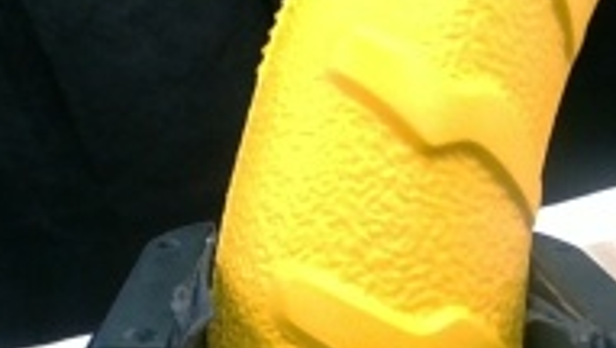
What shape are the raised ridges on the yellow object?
They are slanted, bent bands, a bit like a zigzag.
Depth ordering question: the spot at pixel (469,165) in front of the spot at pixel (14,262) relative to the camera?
yes
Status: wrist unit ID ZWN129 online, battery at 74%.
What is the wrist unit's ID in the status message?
ZWN129
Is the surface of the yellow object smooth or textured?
Textured and bumpy
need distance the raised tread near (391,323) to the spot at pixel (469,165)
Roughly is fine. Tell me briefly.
Close to 19 mm.
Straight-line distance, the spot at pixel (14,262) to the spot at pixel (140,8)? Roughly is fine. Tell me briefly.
Close to 535 mm.
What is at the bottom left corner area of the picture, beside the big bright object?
It is a dark grey or black part that looks like one of the gripper's fingers.
